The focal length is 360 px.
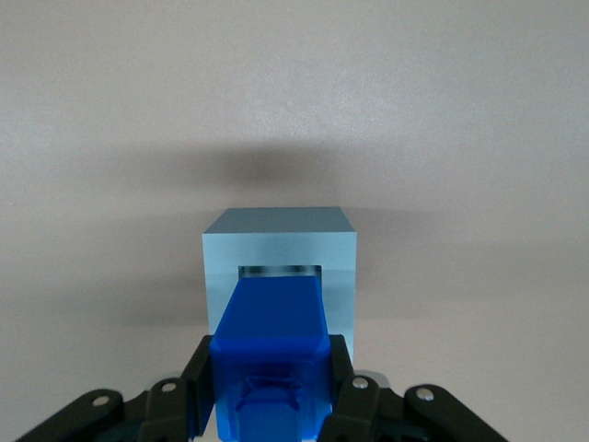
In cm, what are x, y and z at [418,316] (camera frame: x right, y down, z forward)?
(10.2, 8.1, 30.2)

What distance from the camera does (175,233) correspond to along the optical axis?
28.7 centimetres

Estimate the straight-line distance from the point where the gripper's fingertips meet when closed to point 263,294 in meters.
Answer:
0.03

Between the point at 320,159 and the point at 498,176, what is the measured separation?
14.1 centimetres

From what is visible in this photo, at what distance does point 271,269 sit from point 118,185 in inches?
5.97

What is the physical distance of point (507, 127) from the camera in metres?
0.27

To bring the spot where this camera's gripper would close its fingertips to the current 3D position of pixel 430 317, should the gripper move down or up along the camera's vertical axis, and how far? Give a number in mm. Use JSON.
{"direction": "down", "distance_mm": 29}

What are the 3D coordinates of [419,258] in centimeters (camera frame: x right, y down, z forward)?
(9.9, 3.0, 29.2)

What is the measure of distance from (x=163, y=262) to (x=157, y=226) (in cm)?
3.0

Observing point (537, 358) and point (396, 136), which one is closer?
point (396, 136)

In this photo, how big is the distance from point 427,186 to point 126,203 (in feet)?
0.78

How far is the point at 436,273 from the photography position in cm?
29.4

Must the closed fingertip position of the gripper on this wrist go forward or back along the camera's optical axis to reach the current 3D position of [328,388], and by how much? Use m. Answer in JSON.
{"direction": "back", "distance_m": 0.020}

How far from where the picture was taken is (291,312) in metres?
0.16

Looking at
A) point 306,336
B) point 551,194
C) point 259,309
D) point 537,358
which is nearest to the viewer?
point 306,336

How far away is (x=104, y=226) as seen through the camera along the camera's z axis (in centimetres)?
28.5

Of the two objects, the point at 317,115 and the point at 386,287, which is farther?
the point at 386,287

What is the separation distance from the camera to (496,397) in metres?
0.32

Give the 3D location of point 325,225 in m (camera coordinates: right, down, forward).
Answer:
(0.017, 0.002, 0.222)

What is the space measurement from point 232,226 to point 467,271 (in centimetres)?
20.0

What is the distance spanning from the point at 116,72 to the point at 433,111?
23.8 cm

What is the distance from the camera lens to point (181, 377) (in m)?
0.12

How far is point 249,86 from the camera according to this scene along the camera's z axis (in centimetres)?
26.3

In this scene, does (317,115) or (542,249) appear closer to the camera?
(317,115)

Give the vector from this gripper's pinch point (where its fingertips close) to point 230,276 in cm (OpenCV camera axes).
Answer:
(-3.1, -2.0, 5.7)

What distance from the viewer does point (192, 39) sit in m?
0.26

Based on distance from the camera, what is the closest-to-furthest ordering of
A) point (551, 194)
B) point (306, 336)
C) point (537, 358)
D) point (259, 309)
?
1. point (306, 336)
2. point (259, 309)
3. point (551, 194)
4. point (537, 358)
